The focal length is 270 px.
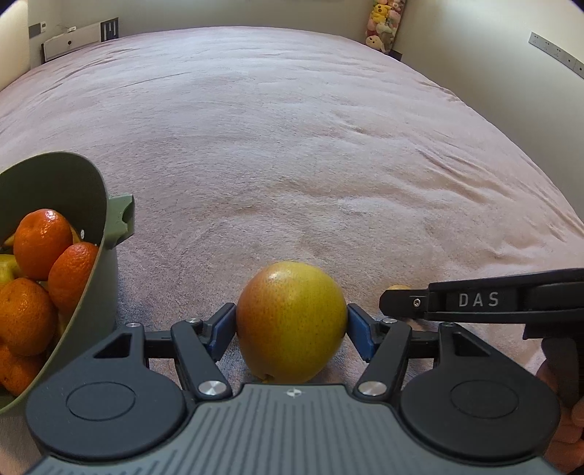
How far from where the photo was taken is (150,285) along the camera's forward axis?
0.590ft

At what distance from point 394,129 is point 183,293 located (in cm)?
39.5

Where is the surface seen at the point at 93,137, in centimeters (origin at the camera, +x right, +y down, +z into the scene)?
(-28.3, -15.0, 28.8)

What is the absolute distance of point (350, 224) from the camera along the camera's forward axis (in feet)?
0.801

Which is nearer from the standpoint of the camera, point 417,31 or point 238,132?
point 238,132

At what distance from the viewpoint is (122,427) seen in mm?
40

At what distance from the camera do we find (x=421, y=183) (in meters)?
0.307

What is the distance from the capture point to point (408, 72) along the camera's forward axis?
0.838 metres

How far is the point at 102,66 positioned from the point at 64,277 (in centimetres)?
84.4

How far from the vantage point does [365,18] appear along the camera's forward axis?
1729 millimetres

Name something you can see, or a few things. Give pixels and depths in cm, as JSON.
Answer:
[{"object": "pink blanket", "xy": [292, 145], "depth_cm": 31.4}, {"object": "green bowl", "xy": [105, 255], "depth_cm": 11.2}, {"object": "yellow-red pear", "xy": [291, 321], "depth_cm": 11.7}]

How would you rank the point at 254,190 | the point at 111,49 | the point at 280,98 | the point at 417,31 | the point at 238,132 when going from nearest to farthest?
the point at 254,190 < the point at 238,132 < the point at 280,98 < the point at 111,49 < the point at 417,31

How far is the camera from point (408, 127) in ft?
1.368

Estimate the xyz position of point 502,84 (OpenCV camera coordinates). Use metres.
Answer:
(1.288, -0.984, 1.085)

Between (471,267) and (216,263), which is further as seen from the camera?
(471,267)

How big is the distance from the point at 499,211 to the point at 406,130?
0.669 ft

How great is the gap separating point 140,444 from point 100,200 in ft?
0.497

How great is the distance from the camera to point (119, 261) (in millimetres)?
186
